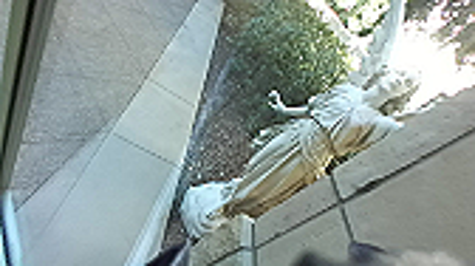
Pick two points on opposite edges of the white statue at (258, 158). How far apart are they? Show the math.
Actual size ≈ 124.0 cm
Opposite edges: (183, 207), (395, 71)
Size in pixels = √((395 - 183)² + (207 - 71)²) = 252 px
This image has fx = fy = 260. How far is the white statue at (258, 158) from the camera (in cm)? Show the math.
Distance from the camera = focal length · actual size / size in pixels = 260 · 124.0 / 252 = 127.9 cm
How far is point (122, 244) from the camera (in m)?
1.17
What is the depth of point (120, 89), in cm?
159.4
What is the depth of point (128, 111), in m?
1.60
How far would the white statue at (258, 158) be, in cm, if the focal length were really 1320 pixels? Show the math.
Distance from the camera = focal length · actual size / size in pixels = 1320 · 124.0 / 252 = 649.5 cm
